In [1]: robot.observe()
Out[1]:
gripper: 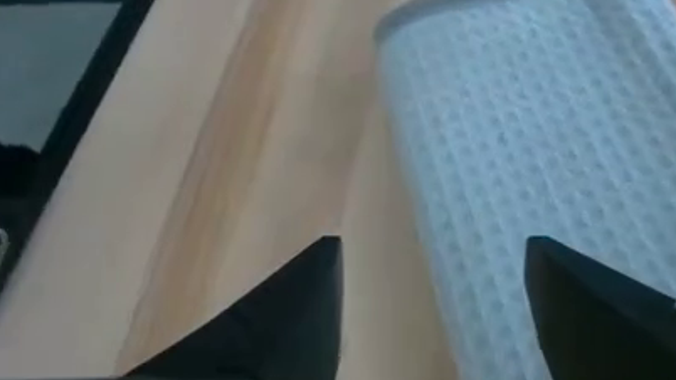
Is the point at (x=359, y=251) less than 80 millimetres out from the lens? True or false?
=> False.
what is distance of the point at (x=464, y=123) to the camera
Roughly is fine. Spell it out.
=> One hundred ninety-one millimetres.
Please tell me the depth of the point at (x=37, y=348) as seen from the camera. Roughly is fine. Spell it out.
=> Two hundred twenty-seven millimetres.
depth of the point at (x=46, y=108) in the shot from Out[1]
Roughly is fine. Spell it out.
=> Two hundred ninety-five millimetres.
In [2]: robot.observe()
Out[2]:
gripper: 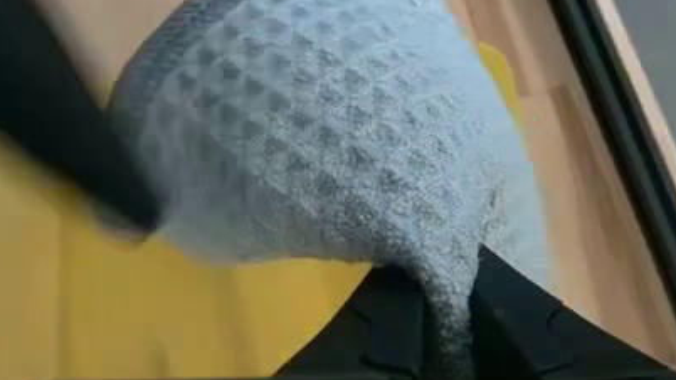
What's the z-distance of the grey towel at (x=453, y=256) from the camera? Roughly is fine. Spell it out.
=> Eighty-four millimetres.
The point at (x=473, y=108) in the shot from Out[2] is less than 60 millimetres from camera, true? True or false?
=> False.
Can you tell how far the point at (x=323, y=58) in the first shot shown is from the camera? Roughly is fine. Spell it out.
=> Two hundred fifty-seven millimetres.
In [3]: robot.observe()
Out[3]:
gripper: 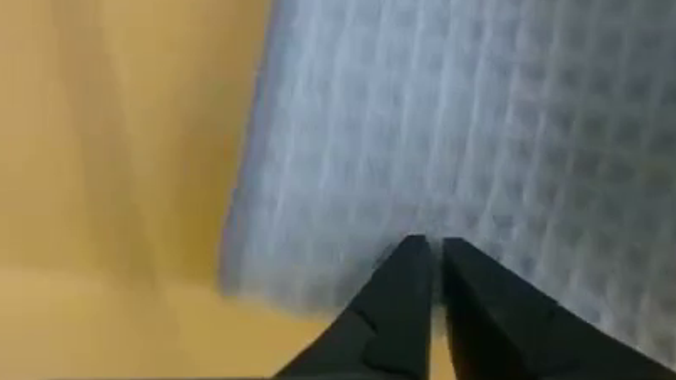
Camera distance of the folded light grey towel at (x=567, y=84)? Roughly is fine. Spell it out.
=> One hundred twelve millimetres.
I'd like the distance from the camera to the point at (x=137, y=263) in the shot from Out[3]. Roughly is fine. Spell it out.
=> One hundred forty-eight millimetres.
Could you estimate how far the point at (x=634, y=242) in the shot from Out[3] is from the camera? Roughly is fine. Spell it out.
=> One hundred eleven millimetres.
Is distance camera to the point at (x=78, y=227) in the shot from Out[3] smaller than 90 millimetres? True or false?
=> False.
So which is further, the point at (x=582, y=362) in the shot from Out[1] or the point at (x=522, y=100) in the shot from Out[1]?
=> The point at (x=522, y=100) in the shot from Out[1].
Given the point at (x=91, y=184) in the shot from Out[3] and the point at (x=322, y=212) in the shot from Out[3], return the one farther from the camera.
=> The point at (x=91, y=184) in the shot from Out[3].
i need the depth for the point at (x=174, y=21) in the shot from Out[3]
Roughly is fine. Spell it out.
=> One hundred thirty-two millimetres.
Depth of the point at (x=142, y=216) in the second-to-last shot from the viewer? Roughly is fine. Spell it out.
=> Seventy-three millimetres.
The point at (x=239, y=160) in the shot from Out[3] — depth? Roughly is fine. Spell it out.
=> One hundred thirty-eight millimetres.
